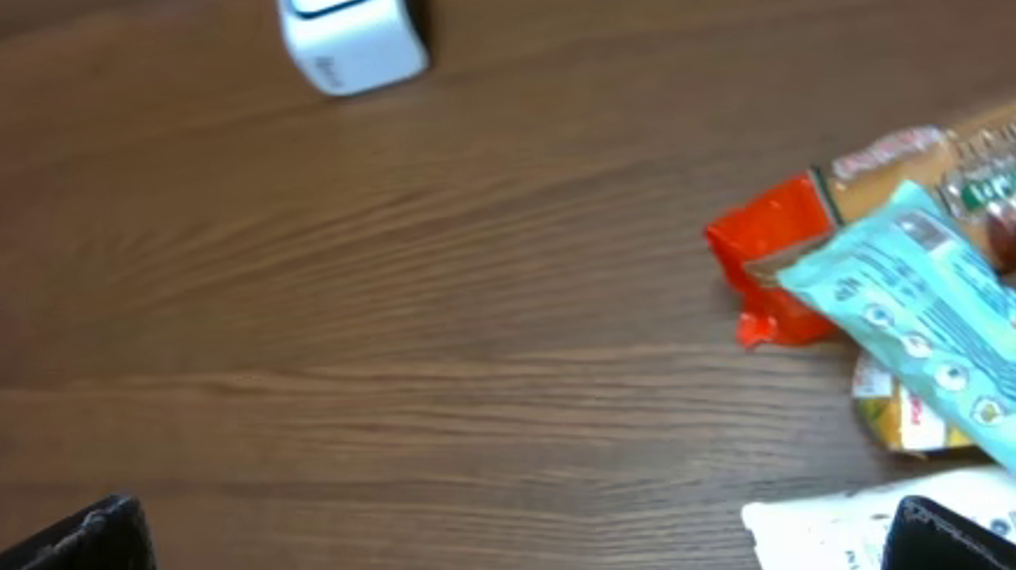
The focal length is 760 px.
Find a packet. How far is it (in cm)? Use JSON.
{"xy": [1005, 367], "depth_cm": 30.5}
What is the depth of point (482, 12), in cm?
56.2
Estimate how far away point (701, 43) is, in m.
0.49
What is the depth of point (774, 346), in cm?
40.1
